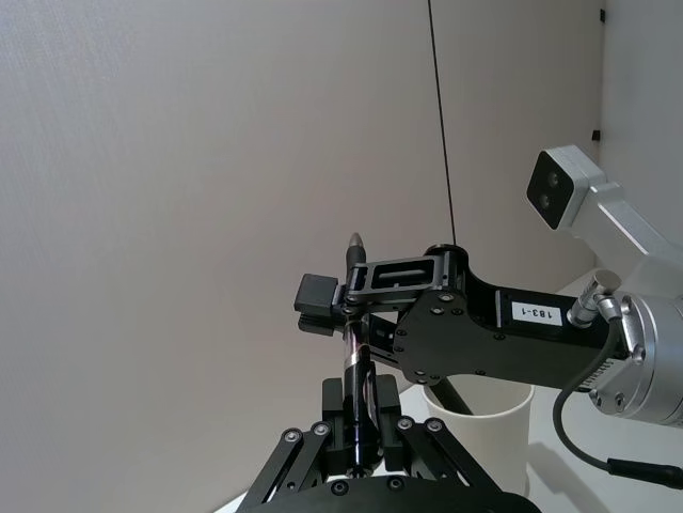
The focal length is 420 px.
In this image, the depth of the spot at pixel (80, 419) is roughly 33 cm.
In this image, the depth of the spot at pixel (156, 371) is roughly 36 cm.
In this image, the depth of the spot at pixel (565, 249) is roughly 75 cm.
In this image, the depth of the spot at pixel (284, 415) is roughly 44 cm.
